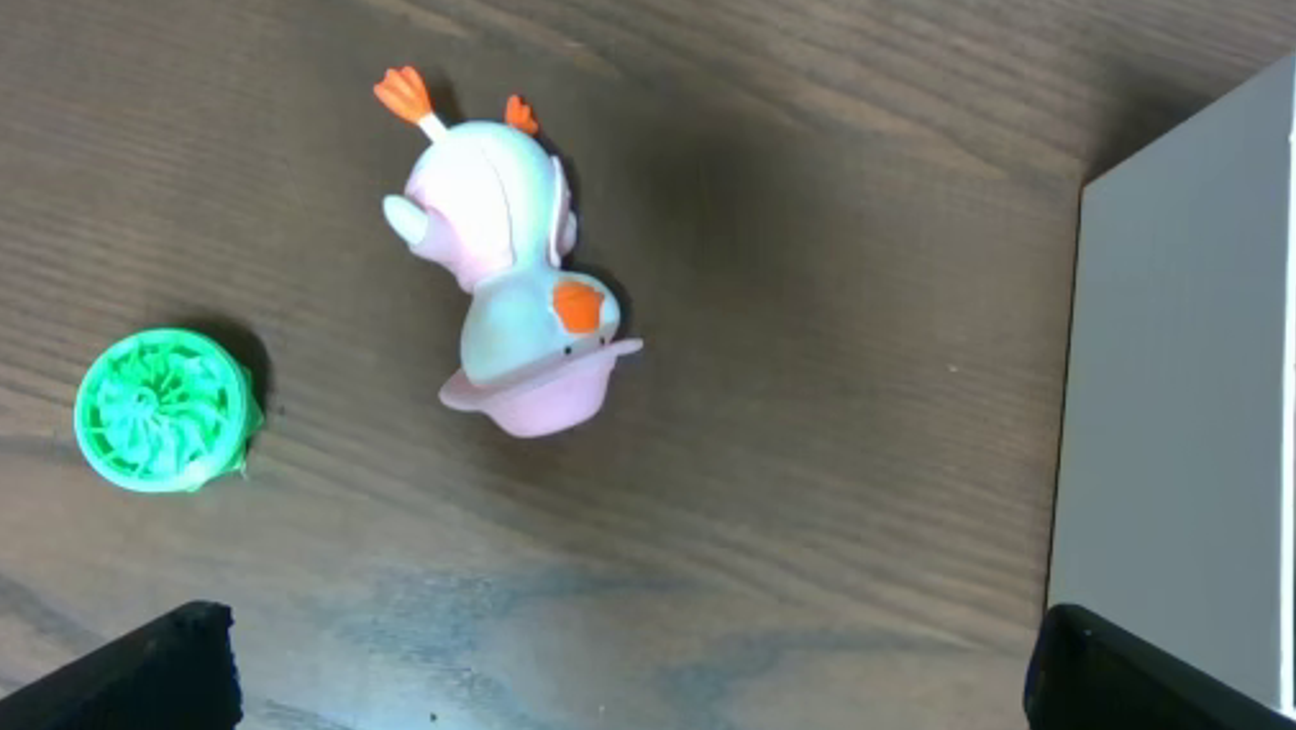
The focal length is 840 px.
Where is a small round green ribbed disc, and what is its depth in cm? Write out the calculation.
Position in the image: (167, 405)
Endpoints: (169, 329), (169, 493)
Span in pixels = 493 - 329 = 164 px
Physical span ~ 5.2 cm
Depth = focal length * physical span / span in pixels = 840 * 5.2 / 164 = 26.6 cm
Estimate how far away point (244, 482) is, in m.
0.282
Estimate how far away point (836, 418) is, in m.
0.307
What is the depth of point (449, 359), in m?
0.297
